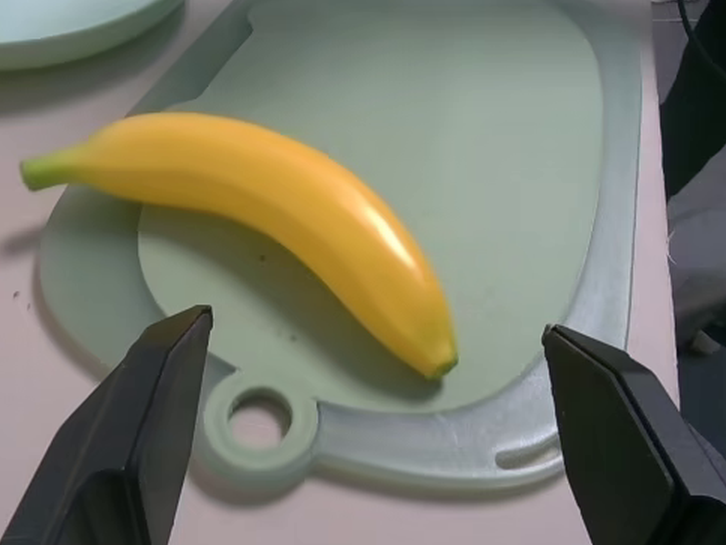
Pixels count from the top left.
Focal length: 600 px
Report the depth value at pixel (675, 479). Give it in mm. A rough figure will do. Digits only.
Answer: 81
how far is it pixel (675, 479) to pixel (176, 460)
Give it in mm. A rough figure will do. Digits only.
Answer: 76
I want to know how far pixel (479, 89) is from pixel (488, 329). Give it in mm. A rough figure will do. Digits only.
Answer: 140
